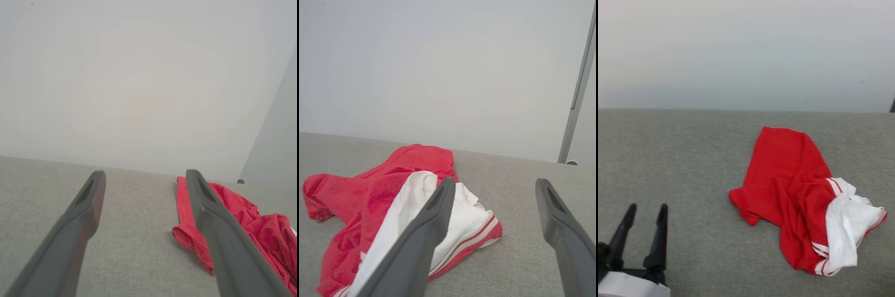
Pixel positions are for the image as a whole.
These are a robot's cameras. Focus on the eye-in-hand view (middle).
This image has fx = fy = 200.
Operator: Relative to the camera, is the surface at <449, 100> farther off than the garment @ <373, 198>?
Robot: Yes
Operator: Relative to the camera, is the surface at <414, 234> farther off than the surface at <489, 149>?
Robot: No
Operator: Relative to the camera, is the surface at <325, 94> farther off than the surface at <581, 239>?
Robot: Yes
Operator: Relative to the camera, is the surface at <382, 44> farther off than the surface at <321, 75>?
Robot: No
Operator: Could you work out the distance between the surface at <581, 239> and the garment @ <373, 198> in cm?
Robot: Approximately 20.1 cm
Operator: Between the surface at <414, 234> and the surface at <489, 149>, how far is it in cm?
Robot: Approximately 59.4 cm
